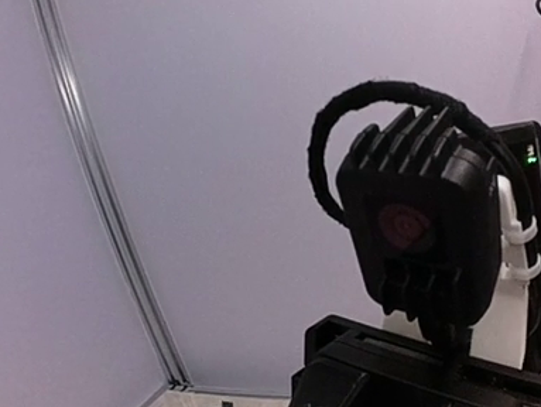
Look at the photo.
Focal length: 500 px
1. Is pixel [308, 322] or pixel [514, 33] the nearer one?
pixel [514, 33]
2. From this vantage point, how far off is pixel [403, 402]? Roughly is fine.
14 cm
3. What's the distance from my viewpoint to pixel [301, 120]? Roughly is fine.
68 cm
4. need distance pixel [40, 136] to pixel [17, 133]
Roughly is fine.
5 cm
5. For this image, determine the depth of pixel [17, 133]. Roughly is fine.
76 cm
